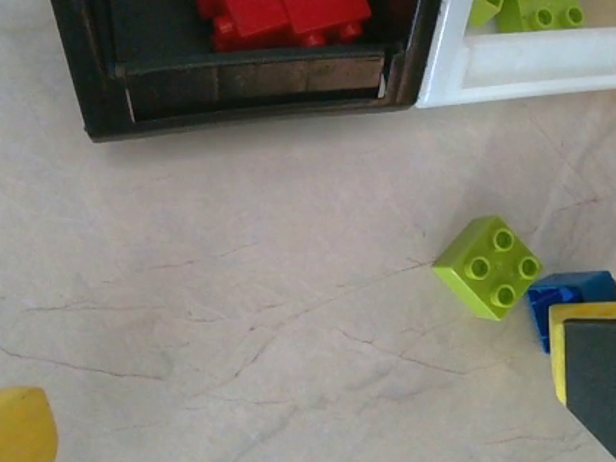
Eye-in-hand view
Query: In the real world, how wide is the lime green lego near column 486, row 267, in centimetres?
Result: 3.5 centimetres
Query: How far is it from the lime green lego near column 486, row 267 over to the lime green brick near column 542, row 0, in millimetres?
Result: 122 millimetres
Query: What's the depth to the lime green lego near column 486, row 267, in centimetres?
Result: 23.1 centimetres
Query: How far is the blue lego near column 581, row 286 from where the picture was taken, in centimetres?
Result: 23.6 centimetres
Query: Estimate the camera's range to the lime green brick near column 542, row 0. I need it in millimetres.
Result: 253 millimetres
